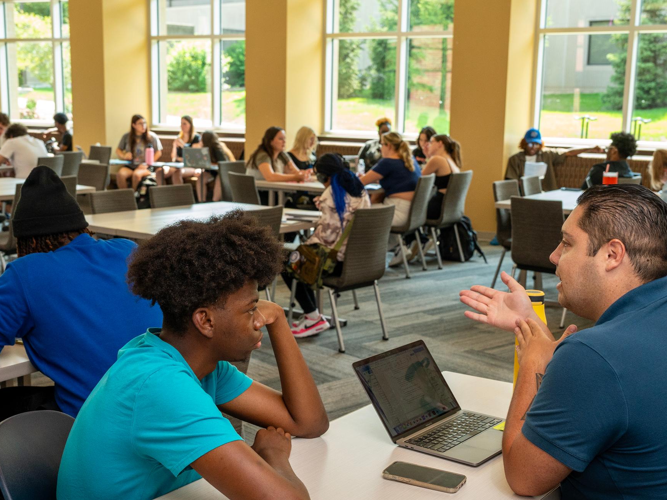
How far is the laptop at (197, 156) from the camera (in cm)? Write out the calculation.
Edges: (182, 158), (210, 158)
Actual span ≈ 32.8 cm
Span in the image = 210 − 182 = 28 px
Focal length ≈ 770 px
Distance = focal length × actual span / span in the image = 770 × 32.8 / 28 = 902.0 cm
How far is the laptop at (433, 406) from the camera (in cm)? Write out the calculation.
Edges: (371, 356), (481, 464)
Actual span ≈ 36.1 cm
Span in the image = √((481 − 371)² + (464 − 356)²) = 154 px
Distance = focal length × actual span / span in the image = 770 × 36.1 / 154 = 180.5 cm
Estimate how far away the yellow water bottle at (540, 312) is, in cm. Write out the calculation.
Edges: (534, 289), (513, 388)
Actual span ≈ 24.3 cm
Span in the image = √((534 − 513)² + (388 − 289)²) = 101 px
Distance = focal length × actual span / span in the image = 770 × 24.3 / 101 = 185.3 cm
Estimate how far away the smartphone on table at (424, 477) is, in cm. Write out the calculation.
Edges: (384, 469), (462, 485)
Actual span ≈ 15.7 cm
Span in the image = √((462 − 384)² + (485 − 469)²) = 80 px
Distance = focal length × actual span / span in the image = 770 × 15.7 / 80 = 151.1 cm
